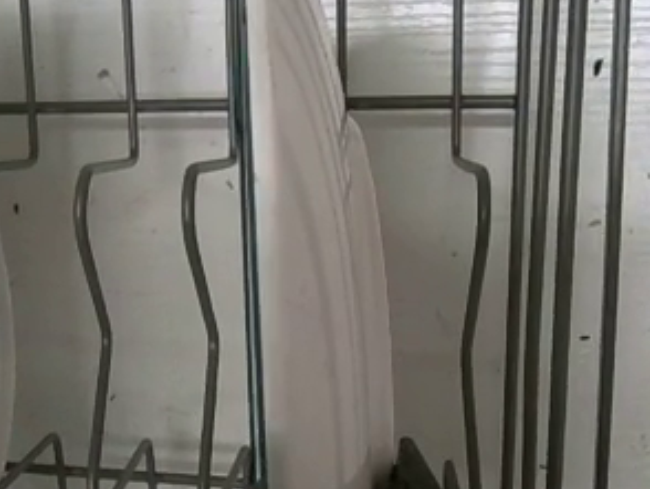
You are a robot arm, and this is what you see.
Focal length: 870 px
depth reading for the spot at (x=14, y=425): 29.8 cm.
Distance (the spot at (x=403, y=315), the spot at (x=111, y=155)): 10.3 cm.
the spot at (x=189, y=231) camera distance: 27.4 cm.
depth of the spot at (x=142, y=306): 28.1 cm.
the spot at (x=403, y=315) distance from viewpoint: 25.8 cm.
